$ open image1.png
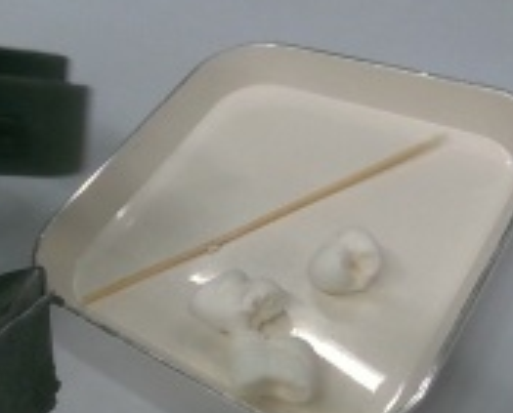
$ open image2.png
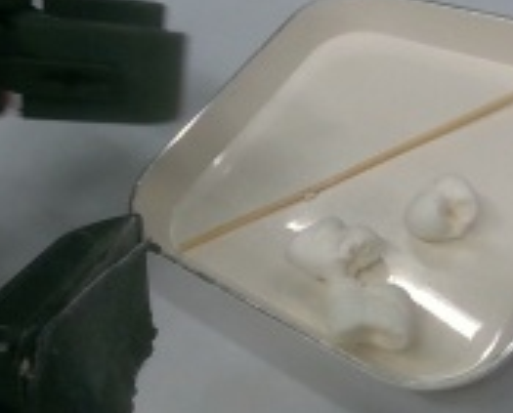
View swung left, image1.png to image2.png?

Yes.

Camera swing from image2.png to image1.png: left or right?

Right.

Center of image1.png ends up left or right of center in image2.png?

Right.

